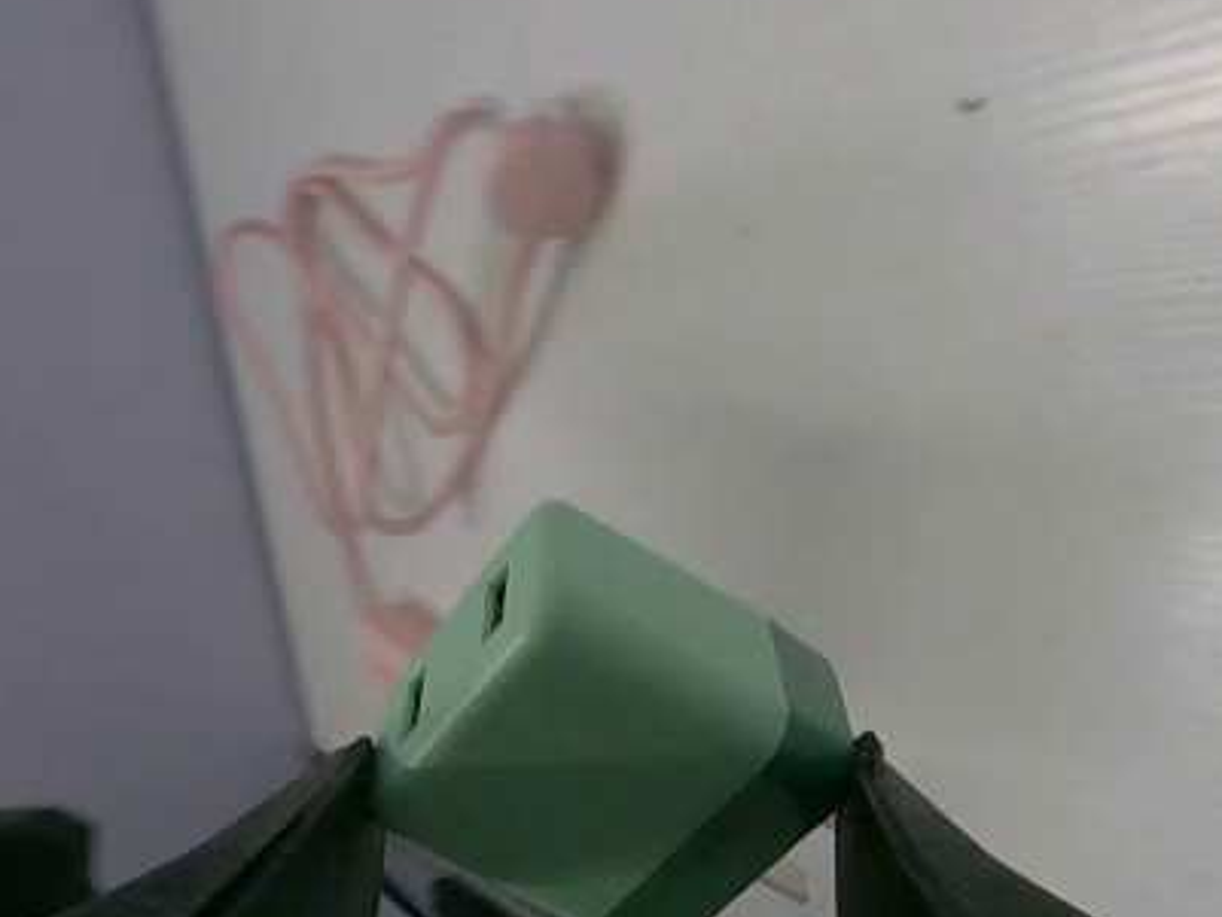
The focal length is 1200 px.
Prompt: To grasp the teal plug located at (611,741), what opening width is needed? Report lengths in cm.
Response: about 5.0 cm

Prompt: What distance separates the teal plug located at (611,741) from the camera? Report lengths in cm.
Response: about 13.6 cm

